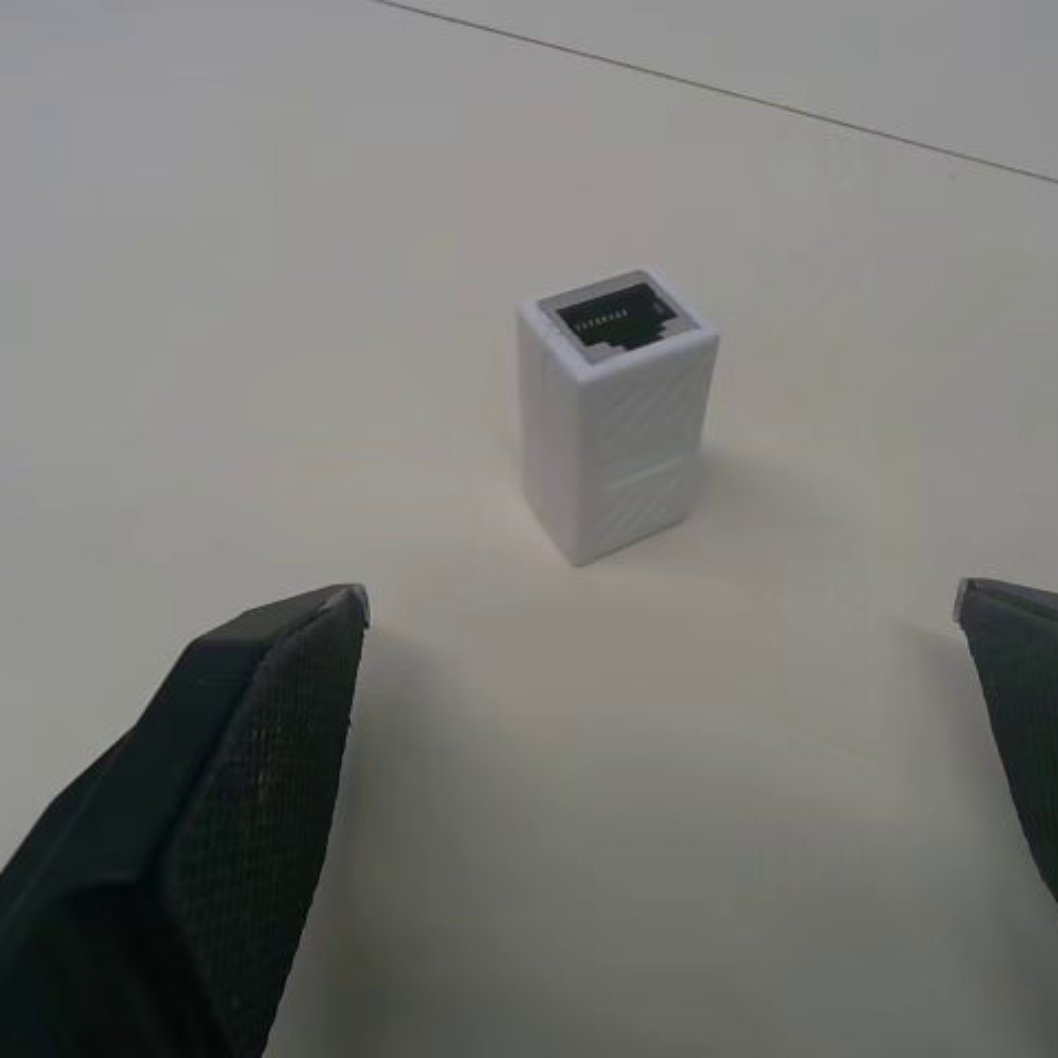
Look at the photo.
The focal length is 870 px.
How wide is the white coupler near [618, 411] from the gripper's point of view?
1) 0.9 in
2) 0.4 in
1
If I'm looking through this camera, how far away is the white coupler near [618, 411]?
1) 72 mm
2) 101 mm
2
